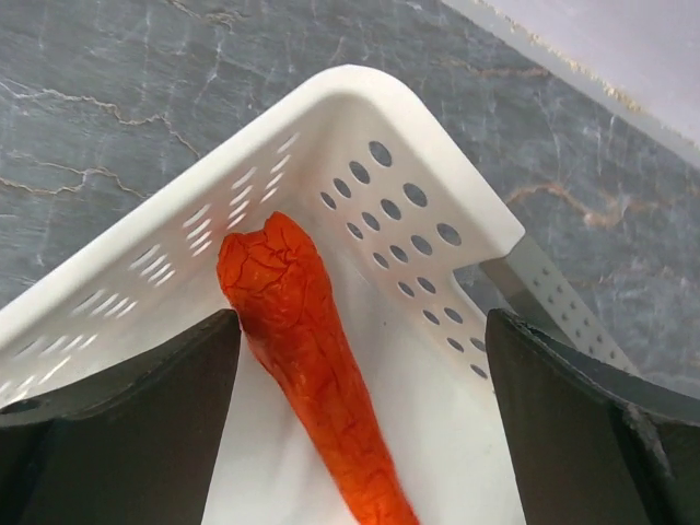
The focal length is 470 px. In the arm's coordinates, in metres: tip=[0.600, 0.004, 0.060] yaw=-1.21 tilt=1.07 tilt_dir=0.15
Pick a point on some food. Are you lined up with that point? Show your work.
Food: at (275, 278)
Spot straight below the gripper: (324, 320)
Gap right in the picture ≈ -0.028 m
Gap up in the picture ≈ 0.011 m
Picture right, in the arm's axes = (cos(yaw), sin(yaw)) = (cos(-1.21), sin(-1.21)) = (0.353, -0.936)
Picture up, in the arm's axes = (-sin(yaw), cos(yaw)) = (0.936, 0.353)
Move = gap right × picture right + gap up × picture up = -0.028 × (0.353, -0.936) + 0.011 × (0.936, 0.353) = (0.000, 0.030) m
Goal = tip + move = (0.600, 0.004) + (0.000, 0.030) = (0.600, 0.034) m
Distance to move = √(0.000² + 0.030²) = 0.030 m
Lined up (within 0.02 m)? 0.030 ≥ 0.02, so no
